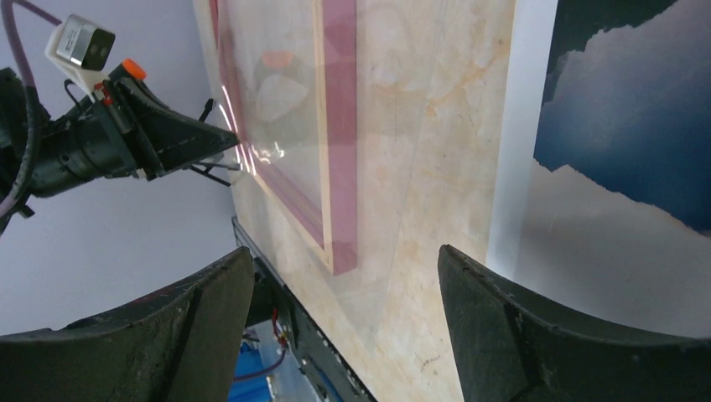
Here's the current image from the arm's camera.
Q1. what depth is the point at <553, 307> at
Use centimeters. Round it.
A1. About 9 cm.

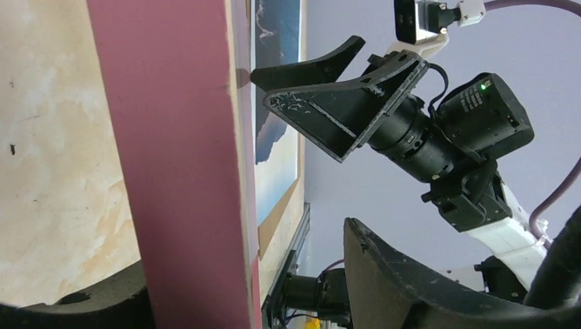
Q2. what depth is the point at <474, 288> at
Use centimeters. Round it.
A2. About 56 cm.

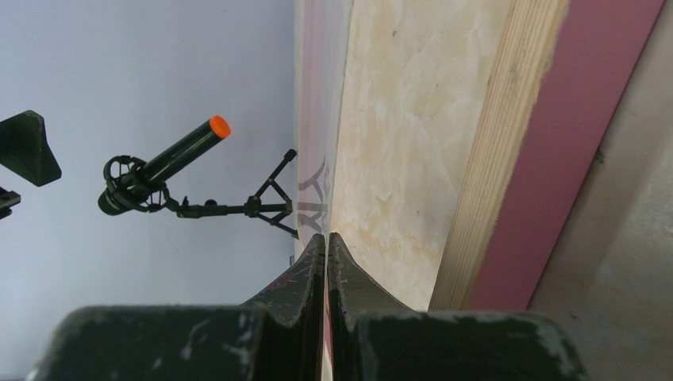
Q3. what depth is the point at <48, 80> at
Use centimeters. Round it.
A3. About 57 cm.

